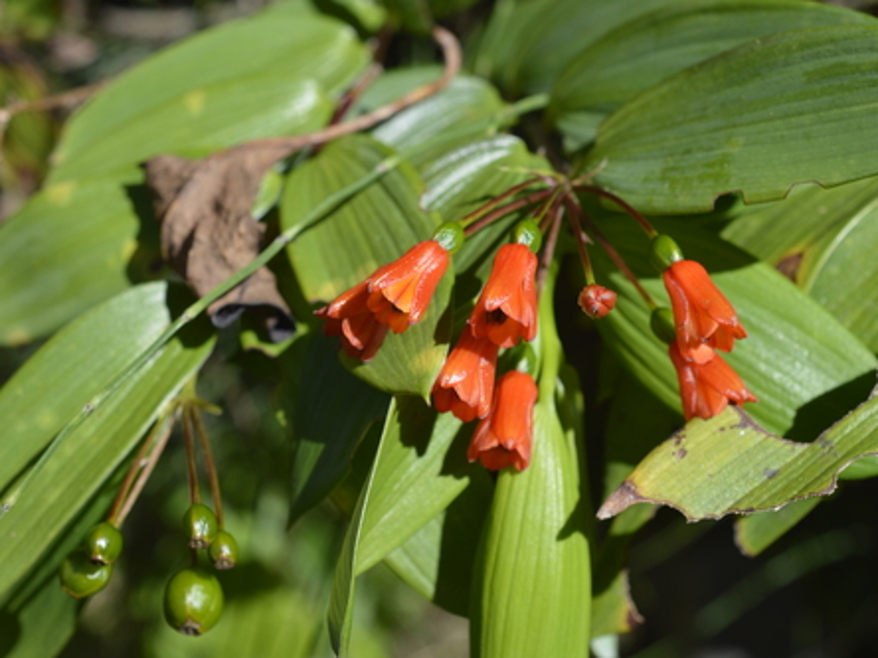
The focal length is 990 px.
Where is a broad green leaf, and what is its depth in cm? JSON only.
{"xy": [774, 327], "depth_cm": 21.4}
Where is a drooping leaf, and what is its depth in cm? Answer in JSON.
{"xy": [366, 251], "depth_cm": 22.1}
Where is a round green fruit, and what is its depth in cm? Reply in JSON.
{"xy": [192, 601], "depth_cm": 21.8}
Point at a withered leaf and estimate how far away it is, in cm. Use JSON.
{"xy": [220, 230], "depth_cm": 23.7}
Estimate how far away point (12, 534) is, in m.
0.22
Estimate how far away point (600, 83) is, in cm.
25.6
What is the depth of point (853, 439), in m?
0.20
